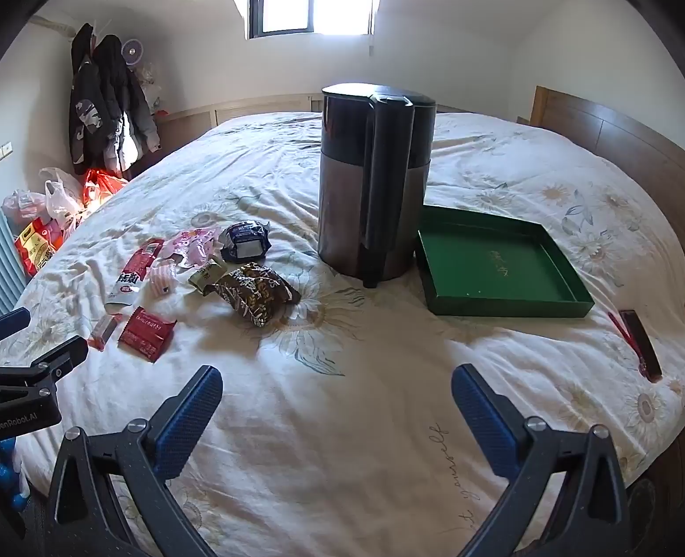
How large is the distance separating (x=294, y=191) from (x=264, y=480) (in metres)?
0.486

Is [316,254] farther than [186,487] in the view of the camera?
Yes

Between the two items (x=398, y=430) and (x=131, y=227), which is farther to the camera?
(x=131, y=227)

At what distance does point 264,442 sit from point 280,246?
0.275m

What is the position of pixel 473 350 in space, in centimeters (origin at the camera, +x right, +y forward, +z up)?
(13.8, 25.4, -7.5)

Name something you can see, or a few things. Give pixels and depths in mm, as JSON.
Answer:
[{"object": "crumpled bag", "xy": [253, 291], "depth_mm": 268}, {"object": "cream floral bedspread", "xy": [345, 410], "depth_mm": 200}, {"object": "tall grey-black kettle", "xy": [374, 181], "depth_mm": 221}]

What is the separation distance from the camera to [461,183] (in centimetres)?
62.5

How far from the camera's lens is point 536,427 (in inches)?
2.27

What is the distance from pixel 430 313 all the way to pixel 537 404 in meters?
0.164

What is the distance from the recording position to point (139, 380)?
0.657 ft

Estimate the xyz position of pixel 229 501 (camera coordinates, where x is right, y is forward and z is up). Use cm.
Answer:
(-8.3, 13.7, -16.4)

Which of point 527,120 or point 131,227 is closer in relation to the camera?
point 131,227

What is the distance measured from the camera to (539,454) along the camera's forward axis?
4.7cm

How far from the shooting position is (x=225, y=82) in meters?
1.583

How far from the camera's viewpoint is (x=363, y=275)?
13.73 inches

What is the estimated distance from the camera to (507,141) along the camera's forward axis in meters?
0.775

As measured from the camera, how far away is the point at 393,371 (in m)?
0.234

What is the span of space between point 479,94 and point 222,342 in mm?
2361
